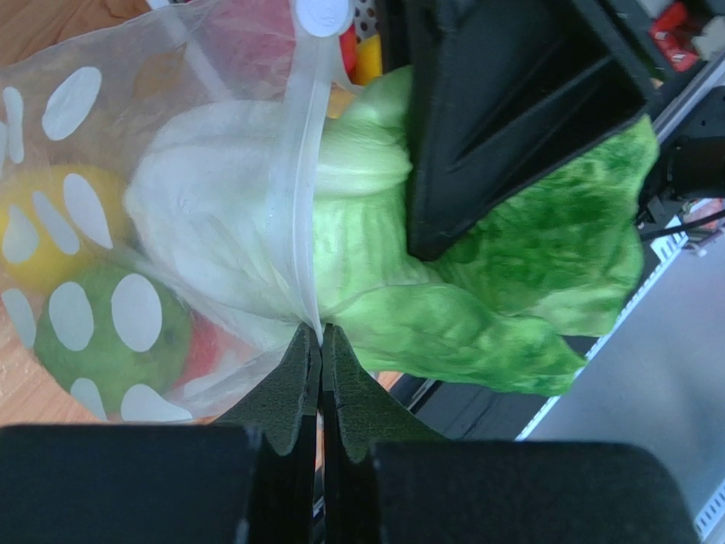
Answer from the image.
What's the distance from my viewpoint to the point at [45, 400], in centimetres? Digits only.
33.4
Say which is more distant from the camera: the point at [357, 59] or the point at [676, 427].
point at [676, 427]
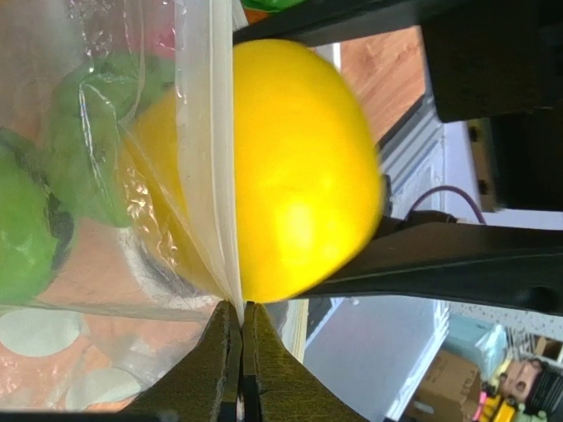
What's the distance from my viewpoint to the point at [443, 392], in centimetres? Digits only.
330.8
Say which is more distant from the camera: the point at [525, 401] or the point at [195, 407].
point at [525, 401]
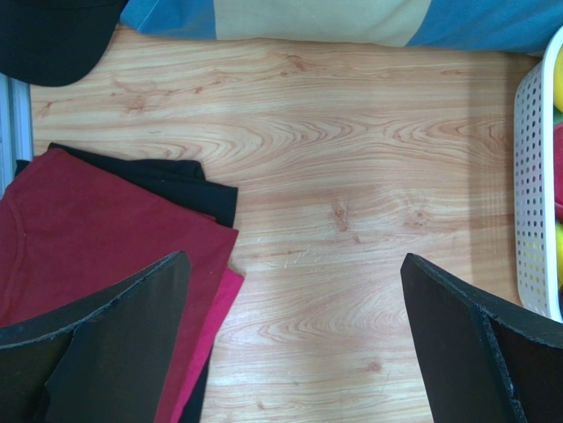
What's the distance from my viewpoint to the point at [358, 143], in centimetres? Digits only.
42.8
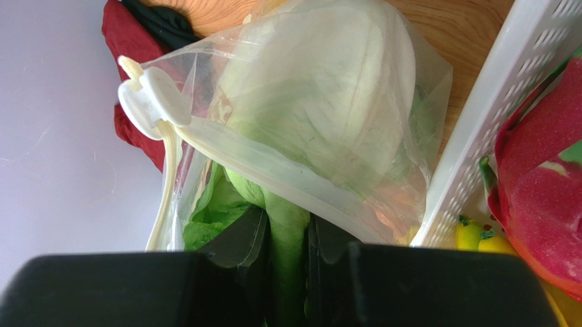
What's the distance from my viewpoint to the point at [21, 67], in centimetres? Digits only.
43.9
